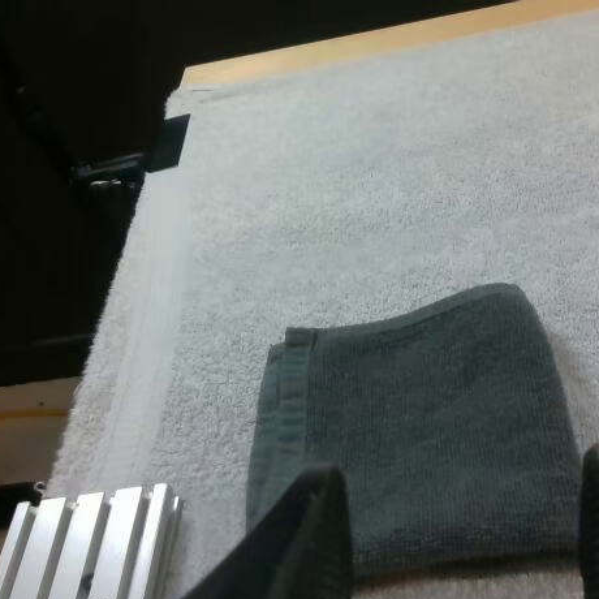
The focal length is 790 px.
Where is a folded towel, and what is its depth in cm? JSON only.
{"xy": [416, 431], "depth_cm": 33.4}
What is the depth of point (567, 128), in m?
0.49
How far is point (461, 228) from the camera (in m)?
0.44
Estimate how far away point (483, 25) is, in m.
0.58
